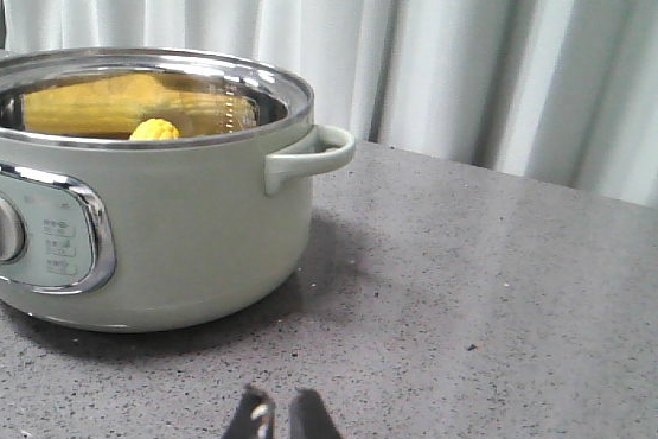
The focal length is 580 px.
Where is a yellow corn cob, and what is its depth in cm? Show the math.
Location: (108, 106)
Opposite edges: (24, 106), (250, 102)
Size in the image = sqrt((250 - 24)**2 + (106 - 102)**2) = 226 px
Real size ~ 16.3 cm
Distance from the camera = focal length * real size / size in the image = 580 * 16.3 / 226 = 41.8 cm
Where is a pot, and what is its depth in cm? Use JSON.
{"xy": [93, 228], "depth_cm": 30.8}
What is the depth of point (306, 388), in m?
0.34
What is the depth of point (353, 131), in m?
0.73
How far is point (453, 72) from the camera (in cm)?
63.0
